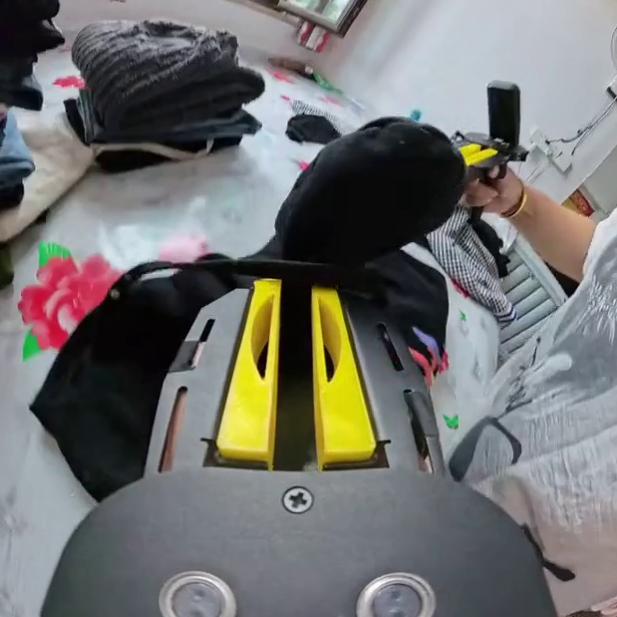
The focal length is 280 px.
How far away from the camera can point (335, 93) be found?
6.521ft

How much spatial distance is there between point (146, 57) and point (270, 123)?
2.154ft

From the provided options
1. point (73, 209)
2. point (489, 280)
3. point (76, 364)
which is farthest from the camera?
point (489, 280)

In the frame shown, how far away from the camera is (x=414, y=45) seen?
1.467 m

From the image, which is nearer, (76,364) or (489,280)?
(76,364)

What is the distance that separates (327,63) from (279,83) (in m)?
0.986

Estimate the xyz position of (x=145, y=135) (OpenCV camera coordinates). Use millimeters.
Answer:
(-341, -351, 450)

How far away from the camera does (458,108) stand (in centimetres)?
161.7

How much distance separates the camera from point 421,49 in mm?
1461

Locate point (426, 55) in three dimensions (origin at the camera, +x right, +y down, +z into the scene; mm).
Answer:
(922, -1905, 1476)

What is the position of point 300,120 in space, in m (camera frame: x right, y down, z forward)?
(-0.032, -0.769, 0.990)

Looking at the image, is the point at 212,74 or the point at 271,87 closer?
the point at 212,74

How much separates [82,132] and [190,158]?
273 millimetres

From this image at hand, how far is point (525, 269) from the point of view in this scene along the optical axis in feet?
5.944

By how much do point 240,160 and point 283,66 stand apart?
6.425 ft

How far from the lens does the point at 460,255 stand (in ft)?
2.807

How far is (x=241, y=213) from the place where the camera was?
1.818 feet

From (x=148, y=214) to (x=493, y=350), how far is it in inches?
37.52

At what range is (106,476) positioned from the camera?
0.208 meters

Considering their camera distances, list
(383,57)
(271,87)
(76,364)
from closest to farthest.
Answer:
1. (76,364)
2. (271,87)
3. (383,57)

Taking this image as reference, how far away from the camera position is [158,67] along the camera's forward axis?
35.8 cm

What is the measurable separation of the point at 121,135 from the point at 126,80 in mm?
113

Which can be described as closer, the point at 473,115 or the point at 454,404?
the point at 454,404
